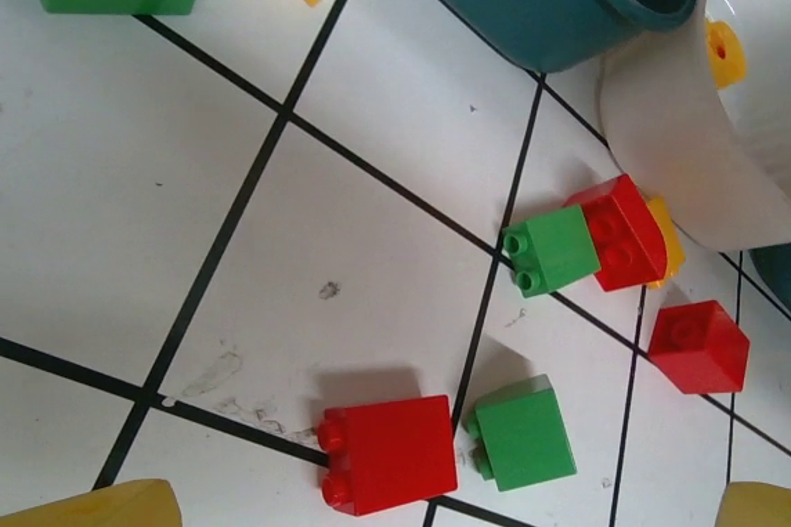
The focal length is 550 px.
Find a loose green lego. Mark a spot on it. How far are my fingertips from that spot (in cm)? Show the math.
Where the fingertips would meet: at (448, 508), depth ~ 9.4 cm
Loose green lego: at (524, 435), depth ~ 19.2 cm
Forward = object depth - fingertip depth = 19.2 - 9.4 = 9.8 cm
Right of the fingertips ~ 2.8 cm
Down from the fingertips ~ 1.0 cm
Total distance = sqrt(forward**2 + right**2 + down**2) = sqrt(9.8**2 + 2.8**2 + 1.0**2) = 10.2 cm
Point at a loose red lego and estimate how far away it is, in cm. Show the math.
Pixel: (390, 451)
Edge pixels: (328, 464), (454, 449)
Span in the image = sqrt((454 - 328)**2 + (464 - 449)**2) = 127 px
Real span ~ 4.1 cm
Depth = focal length * real span / span in the image = 550 * 4.1 / 127 = 17.8 cm
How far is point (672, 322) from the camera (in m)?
0.284
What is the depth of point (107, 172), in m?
0.146
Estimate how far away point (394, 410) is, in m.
0.171
